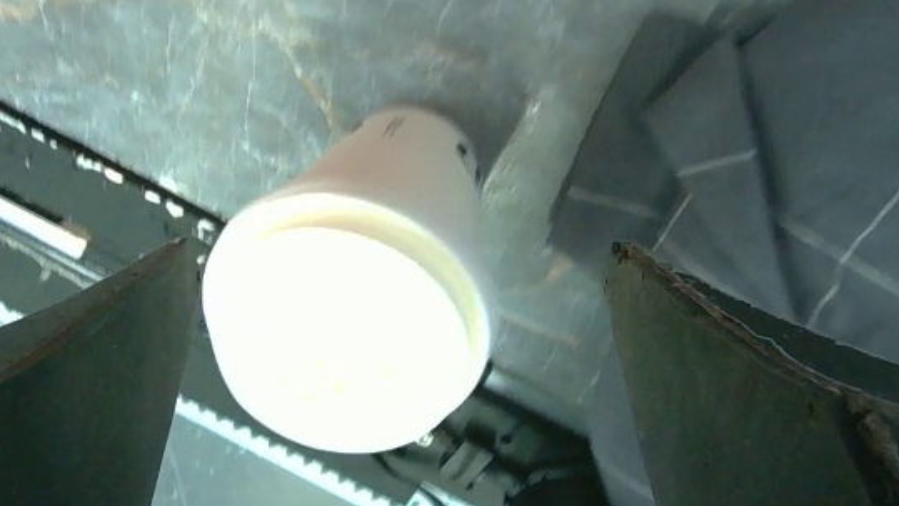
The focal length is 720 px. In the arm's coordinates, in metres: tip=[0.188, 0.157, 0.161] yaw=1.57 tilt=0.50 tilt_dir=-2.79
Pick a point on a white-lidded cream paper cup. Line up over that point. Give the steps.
White-lidded cream paper cup: at (344, 273)
Where the gripper would land: (475, 60)
Gap right in the image ~ -0.023 m
Gap up in the image ~ -0.029 m
Image right, in the arm's axes = (cos(yaw), sin(yaw)) = (cos(1.57), sin(1.57)) = (0.001, 1.000)
Image up, in the arm's axes = (-sin(yaw), cos(yaw)) = (-1.000, 0.001)
Move = gap right * image right + gap up * image up = -0.023 * (0.001, 1.000) + (-0.029) * (-1.000, 0.001) = (0.029, -0.023) m
New position = tip + move = (0.188, 0.157) + (0.029, -0.023) = (0.217, 0.134) m
Length of the move = sqrt(0.029**2 + (-0.023)**2) = 0.037 m
Lined up to begin with (within 0.02 m)? 0.037 >= 0.02, so no
